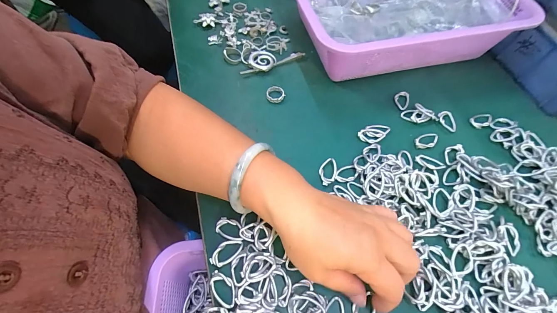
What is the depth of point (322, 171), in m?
0.300
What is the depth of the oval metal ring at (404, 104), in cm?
36.4
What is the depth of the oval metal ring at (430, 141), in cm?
33.1
